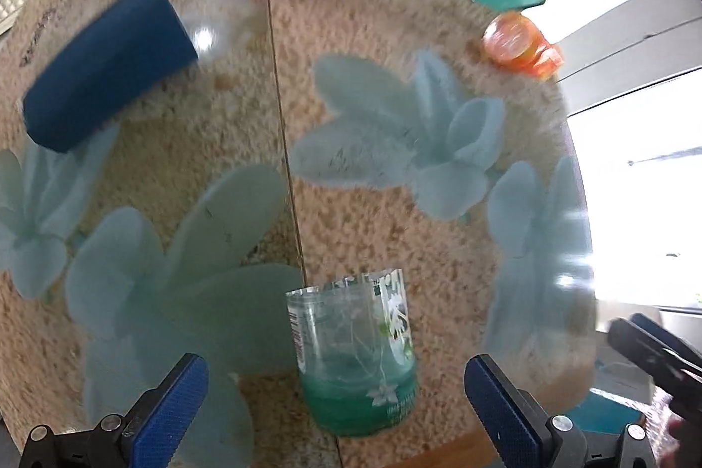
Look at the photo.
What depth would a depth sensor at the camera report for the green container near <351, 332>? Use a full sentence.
The green container near <351, 332> has a depth from the camera of 13.2 cm.

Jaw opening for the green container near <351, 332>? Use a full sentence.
Edge to edge, the green container near <351, 332> spans 5.5 cm.

